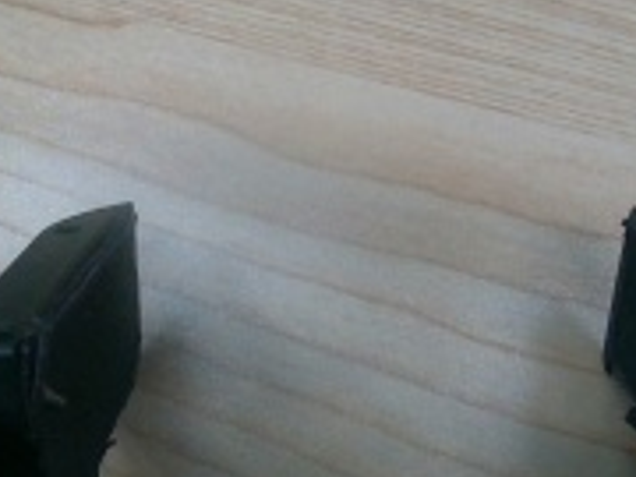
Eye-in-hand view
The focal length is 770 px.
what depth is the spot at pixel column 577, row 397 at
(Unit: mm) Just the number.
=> 110
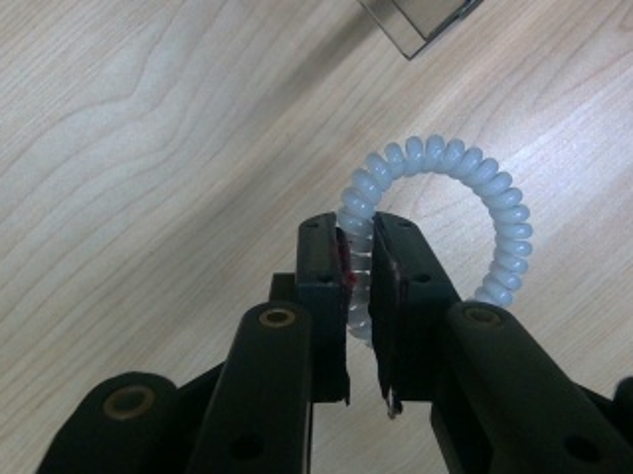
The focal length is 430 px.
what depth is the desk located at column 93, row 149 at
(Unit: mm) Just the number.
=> 176
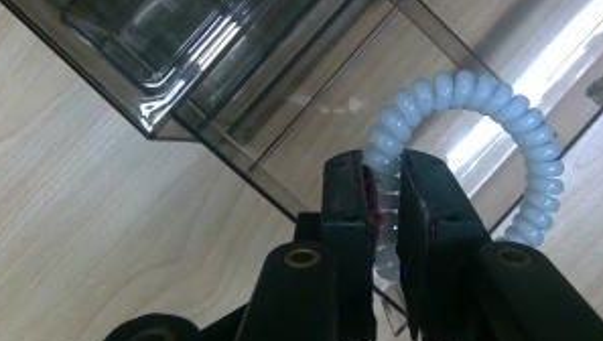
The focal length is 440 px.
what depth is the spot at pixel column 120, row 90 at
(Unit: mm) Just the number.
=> 121
